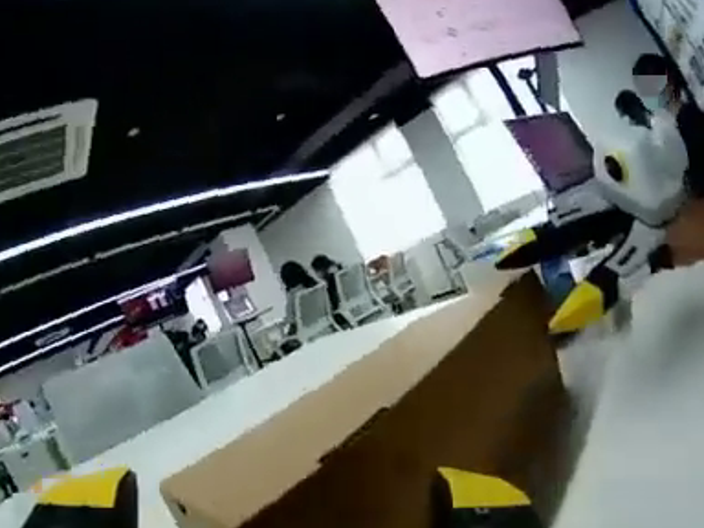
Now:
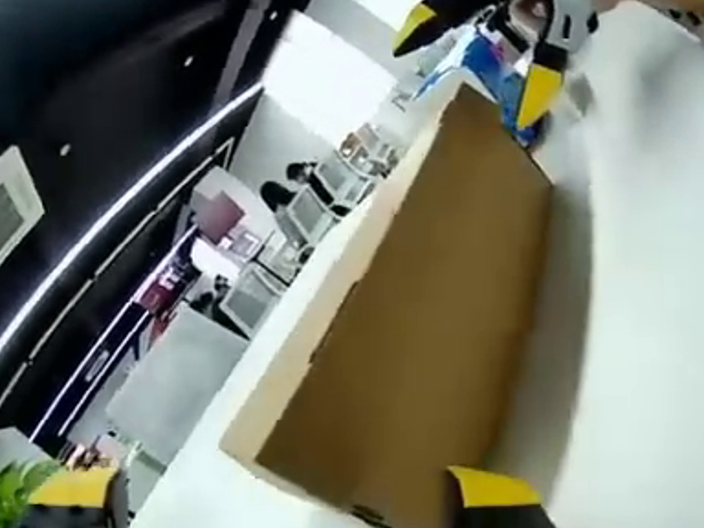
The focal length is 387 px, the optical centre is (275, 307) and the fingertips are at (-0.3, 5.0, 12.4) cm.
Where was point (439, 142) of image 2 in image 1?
[494, 312]
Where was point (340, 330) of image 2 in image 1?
[354, 445]
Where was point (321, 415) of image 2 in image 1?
[308, 512]
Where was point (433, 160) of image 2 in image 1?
[483, 325]
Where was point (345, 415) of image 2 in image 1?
[327, 520]
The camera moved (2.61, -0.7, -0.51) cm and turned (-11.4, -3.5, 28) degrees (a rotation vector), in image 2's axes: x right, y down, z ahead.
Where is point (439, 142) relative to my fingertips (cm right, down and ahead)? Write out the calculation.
Match in image 1: (494, 312)
Lens distortion: too large to triangulate
Depth by eye: about 19.6 cm
Right of the camera: about 9.5 cm
Down from the camera: about -9.6 cm
From the fingertips = (right, down, depth) - fingertips = (9.5, -9.6, 19.6) - (-0.3, 5.0, 12.4) = (9.8, -14.6, 7.2) cm
Between the fingers? no
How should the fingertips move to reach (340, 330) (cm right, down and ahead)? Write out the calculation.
Match in image 1: (354, 445)
Lens distortion: too large to triangulate
Depth by eye: about 14.4 cm
Right of the camera = (x - centre x) * depth / focal length = (340 - 275) * 14.4 / 387 = 2.4 cm
Down from the camera = (y - centre y) * depth / focal length = (330 - 307) * 14.4 / 387 = 0.9 cm
From the fingertips = (right, down, depth) - fingertips = (2.4, 0.9, 14.4) - (-0.3, 5.0, 12.4) = (2.7, -4.1, 2.0) cm
Between the fingers? no
